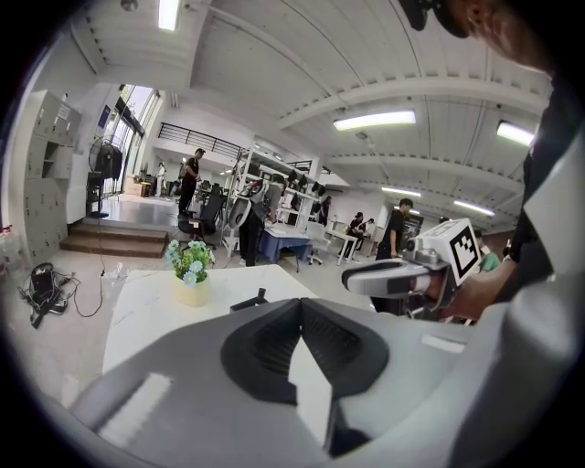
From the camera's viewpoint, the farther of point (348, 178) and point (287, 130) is point (348, 178).
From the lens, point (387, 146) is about 2.3 m away.
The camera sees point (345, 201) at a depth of 5.1 m.
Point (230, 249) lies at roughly 2.2 m from the camera.
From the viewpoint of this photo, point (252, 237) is 1.8 m away.
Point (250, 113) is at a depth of 2.2 m.
